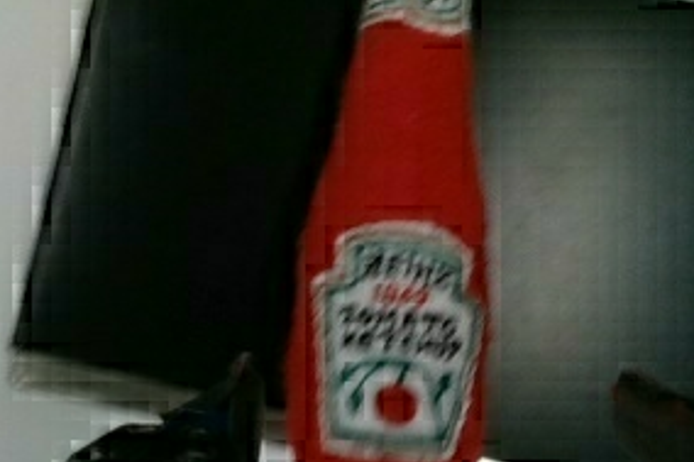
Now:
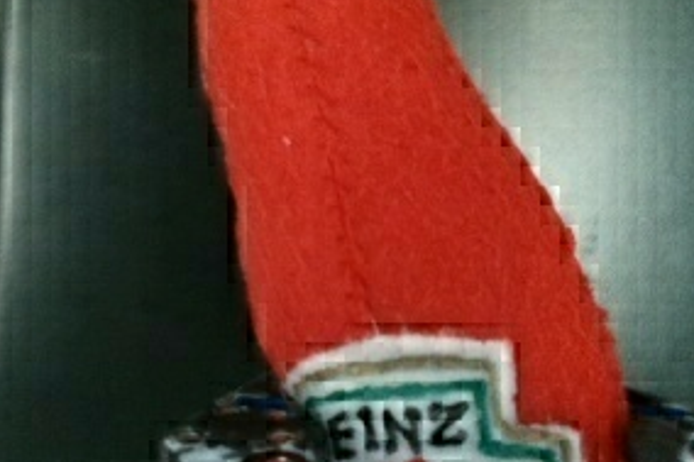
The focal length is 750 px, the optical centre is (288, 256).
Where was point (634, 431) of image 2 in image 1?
on the gripper
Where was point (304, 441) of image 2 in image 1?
on the gripper
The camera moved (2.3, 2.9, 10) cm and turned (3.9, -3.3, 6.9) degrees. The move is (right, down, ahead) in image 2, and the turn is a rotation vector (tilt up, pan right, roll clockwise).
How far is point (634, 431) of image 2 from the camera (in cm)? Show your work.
Same point in image 1: it moves with the camera, so can't triangulate
Depth by eye ≈ 13.9 cm
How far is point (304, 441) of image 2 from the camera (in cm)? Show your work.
Same point in image 1: it moves with the camera, so can't triangulate
Depth by eye ≈ 11.8 cm
